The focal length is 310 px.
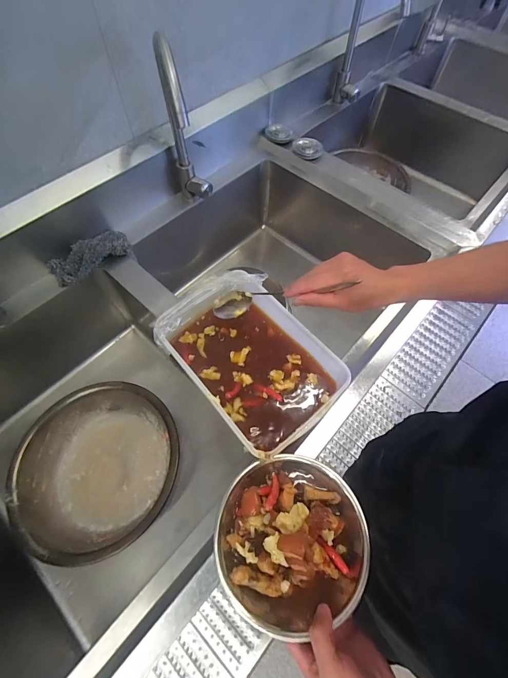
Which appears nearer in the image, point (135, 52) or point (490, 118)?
point (135, 52)

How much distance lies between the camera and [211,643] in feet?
3.295

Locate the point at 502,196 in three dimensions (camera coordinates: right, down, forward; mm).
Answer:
(671, -385, 843)

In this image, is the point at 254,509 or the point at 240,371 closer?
the point at 254,509

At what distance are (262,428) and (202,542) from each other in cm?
18.2

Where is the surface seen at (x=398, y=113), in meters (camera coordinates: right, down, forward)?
(0.529, -0.826, 1.142)

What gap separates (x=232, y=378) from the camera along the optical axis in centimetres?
53.7

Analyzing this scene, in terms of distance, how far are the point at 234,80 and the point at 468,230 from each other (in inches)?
26.50

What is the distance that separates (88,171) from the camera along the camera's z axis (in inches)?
24.49

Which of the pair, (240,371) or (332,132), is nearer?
(240,371)

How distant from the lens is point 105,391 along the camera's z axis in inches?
28.17

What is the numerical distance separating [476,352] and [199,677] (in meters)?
1.683

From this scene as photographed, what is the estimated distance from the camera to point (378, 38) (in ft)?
3.451

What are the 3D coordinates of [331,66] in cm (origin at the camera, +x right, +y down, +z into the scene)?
(23.4, -82.1, 93.8)

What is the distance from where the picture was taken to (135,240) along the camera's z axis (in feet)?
2.496

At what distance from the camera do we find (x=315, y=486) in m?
0.438

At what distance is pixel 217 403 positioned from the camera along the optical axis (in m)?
0.457

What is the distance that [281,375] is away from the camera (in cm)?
53.7

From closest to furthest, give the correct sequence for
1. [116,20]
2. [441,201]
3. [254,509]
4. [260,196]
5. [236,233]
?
[254,509]
[116,20]
[260,196]
[236,233]
[441,201]

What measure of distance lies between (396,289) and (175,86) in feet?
1.454

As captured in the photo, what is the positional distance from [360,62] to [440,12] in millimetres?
500

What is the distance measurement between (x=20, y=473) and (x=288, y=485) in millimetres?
570

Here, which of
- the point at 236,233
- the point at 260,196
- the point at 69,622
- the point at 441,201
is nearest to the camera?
the point at 69,622
